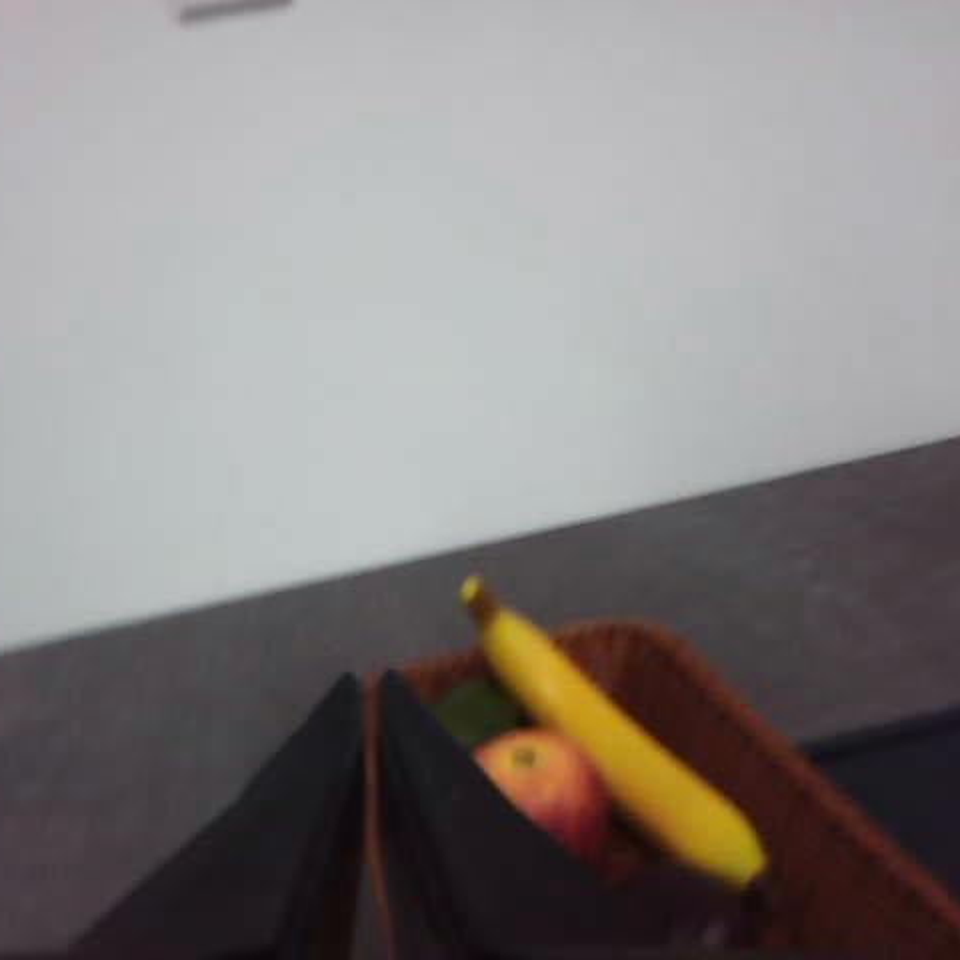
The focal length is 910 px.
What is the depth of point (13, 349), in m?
0.685
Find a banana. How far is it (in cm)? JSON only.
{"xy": [617, 751], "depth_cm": 43.7}
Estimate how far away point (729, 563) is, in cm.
71.7
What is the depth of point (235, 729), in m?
0.607
